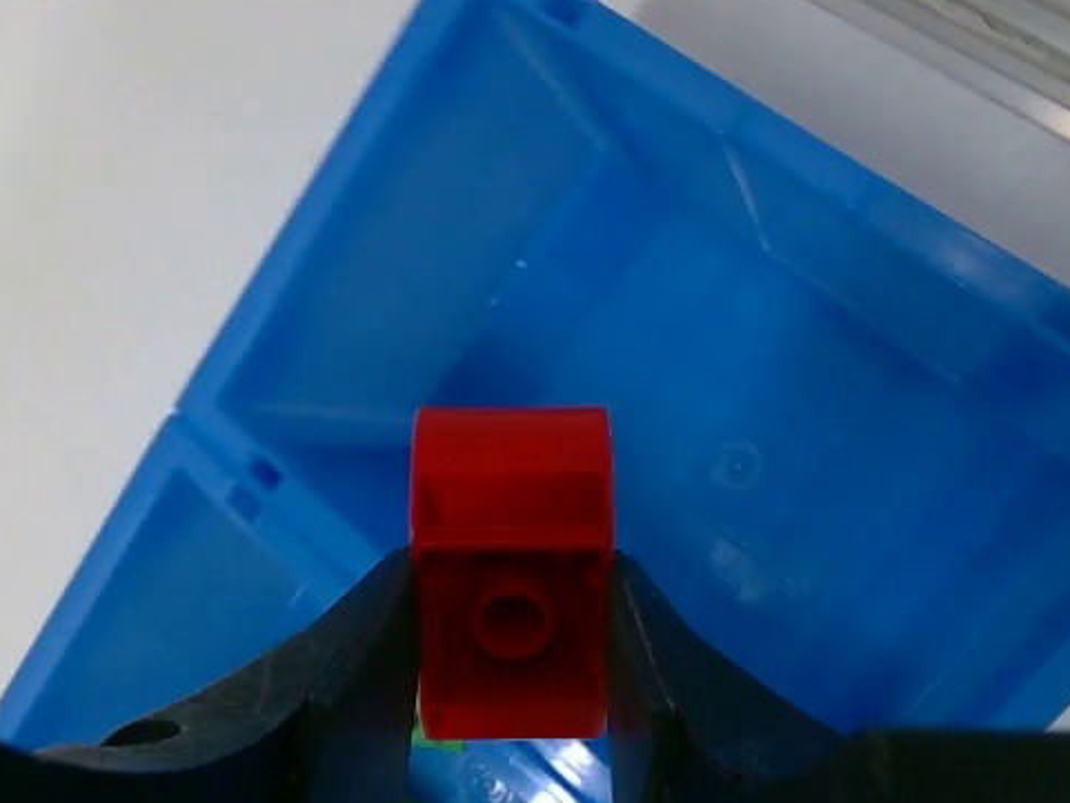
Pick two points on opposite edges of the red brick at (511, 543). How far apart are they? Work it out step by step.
Real span ≈ 5.4 cm
Endpoints: (511, 408), (511, 737)
Span in the image = 737 - 408 = 329 px
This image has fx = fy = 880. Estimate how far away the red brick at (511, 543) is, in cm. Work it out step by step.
Depth = focal length · real span / span in the image = 880 · 5.4 / 329 = 14.4 cm
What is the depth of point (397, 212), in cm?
25.0
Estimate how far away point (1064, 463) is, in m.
0.27
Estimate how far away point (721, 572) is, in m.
0.30
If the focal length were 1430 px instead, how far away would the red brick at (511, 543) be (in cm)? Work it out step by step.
Depth = focal length · real span / span in the image = 1430 · 5.4 / 329 = 23.5 cm
